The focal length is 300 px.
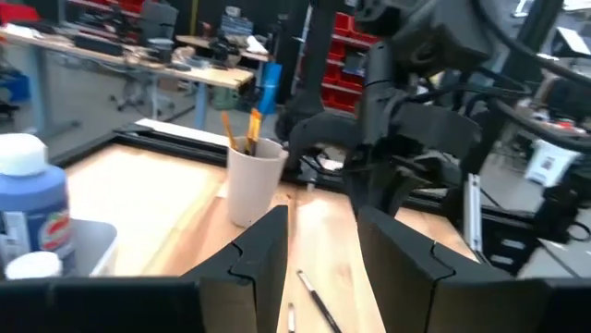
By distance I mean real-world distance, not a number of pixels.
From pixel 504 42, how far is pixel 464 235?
0.433m

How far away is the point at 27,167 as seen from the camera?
0.699 feet

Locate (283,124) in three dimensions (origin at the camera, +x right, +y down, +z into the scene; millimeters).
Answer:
(-27, -86, 575)

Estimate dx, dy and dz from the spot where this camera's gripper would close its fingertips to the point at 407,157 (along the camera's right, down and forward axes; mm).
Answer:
(95, -30, 175)

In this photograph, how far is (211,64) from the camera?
2.207 meters

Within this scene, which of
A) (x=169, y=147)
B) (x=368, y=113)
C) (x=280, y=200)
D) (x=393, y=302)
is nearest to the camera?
(x=393, y=302)

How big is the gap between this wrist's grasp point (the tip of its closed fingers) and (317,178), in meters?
0.522

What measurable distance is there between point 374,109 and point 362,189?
0.250ft

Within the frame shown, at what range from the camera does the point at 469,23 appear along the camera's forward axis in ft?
0.753

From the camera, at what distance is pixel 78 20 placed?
3.975m

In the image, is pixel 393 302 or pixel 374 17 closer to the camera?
pixel 393 302

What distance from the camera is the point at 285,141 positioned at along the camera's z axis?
22.99 inches

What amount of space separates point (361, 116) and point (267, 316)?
24.3 cm

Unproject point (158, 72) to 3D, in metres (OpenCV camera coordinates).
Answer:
(-0.842, -0.582, 1.792)

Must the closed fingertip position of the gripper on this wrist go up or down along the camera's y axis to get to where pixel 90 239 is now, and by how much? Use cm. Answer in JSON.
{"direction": "down", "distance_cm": 4.7}

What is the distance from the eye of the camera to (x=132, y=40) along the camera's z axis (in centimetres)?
243.3

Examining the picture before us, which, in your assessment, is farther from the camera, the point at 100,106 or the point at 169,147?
the point at 100,106

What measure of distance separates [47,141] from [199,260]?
8.460 feet

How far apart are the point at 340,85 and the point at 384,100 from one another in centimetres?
403.7

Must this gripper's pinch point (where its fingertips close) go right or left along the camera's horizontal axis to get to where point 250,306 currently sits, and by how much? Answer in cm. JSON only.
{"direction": "left", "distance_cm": 1.9}

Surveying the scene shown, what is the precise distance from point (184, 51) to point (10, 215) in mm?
2286

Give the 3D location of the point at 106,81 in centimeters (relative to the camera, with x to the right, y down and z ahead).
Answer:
(-257.6, -117.4, 398.8)

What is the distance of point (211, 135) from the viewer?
77.7cm

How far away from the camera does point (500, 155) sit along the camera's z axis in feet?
14.849

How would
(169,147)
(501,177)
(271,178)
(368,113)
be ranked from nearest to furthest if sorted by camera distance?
(368,113) → (271,178) → (169,147) → (501,177)

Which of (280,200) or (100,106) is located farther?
(100,106)

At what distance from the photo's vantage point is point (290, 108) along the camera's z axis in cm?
56.5
